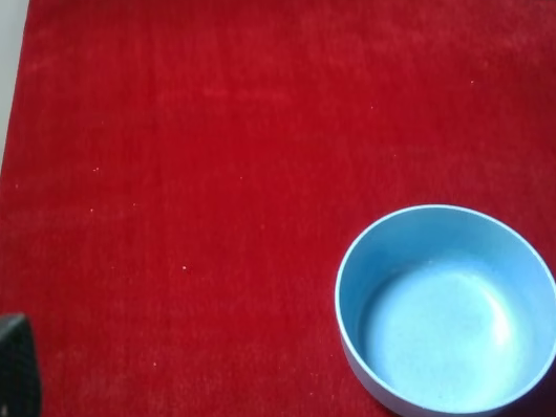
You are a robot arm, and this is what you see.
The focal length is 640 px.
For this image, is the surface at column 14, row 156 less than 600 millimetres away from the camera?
yep
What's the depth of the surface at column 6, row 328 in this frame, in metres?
0.102 metres, roughly.
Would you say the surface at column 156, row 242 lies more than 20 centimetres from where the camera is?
yep
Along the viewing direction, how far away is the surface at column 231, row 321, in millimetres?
I'd say 383 millimetres.
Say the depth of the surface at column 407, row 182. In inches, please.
I'd estimate 16.9 inches.
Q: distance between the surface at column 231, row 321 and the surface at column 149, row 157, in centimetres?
Estimated: 14.0 centimetres.
